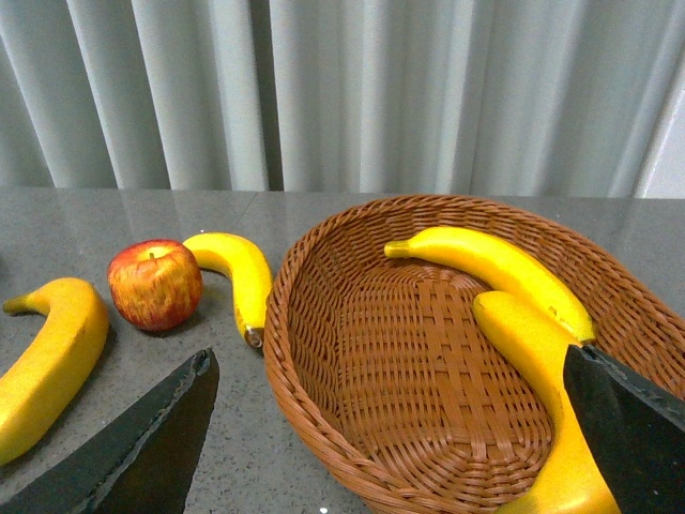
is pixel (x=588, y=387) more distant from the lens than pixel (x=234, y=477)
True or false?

false

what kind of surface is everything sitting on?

it's all on a grey, speckled surface with a pale curtain behind it.

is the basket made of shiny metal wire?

no, it's brown woven wicker.

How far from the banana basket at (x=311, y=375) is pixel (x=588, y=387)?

Going straight from pixel (x=588, y=387) to the banana basket at (x=311, y=375) covers 0.197 meters.

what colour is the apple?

it's a mix of red and yellow.

